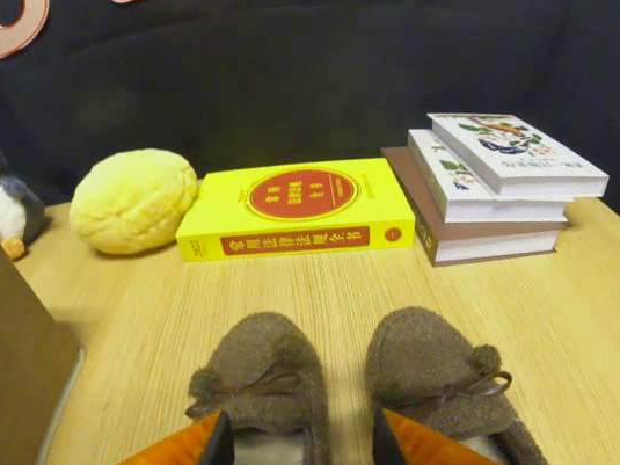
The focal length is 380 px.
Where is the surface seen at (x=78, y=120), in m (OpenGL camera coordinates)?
(-0.448, 0.264, -0.616)

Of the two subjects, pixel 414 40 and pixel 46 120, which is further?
pixel 46 120

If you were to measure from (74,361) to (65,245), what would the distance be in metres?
0.278

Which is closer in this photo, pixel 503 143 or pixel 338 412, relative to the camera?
pixel 338 412

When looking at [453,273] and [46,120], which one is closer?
[453,273]

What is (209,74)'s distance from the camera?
0.572m

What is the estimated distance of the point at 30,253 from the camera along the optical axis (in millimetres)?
469

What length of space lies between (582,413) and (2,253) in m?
0.443

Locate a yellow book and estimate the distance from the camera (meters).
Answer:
(300, 210), 0.425 meters

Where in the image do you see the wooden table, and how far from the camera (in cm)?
(595, 353), 24.2 cm

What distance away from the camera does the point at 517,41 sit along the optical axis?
530 millimetres

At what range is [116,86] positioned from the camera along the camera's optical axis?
22.71 inches

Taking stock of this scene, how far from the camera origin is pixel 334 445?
0.207m

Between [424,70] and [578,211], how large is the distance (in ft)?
1.173

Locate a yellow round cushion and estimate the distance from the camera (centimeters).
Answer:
[133,201], 38.0 centimeters

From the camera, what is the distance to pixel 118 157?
0.411 metres

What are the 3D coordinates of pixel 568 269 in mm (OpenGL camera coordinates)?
(286, -40, -349)

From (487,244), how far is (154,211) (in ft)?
1.179

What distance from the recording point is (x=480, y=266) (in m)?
0.373

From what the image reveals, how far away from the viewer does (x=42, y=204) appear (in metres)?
0.510
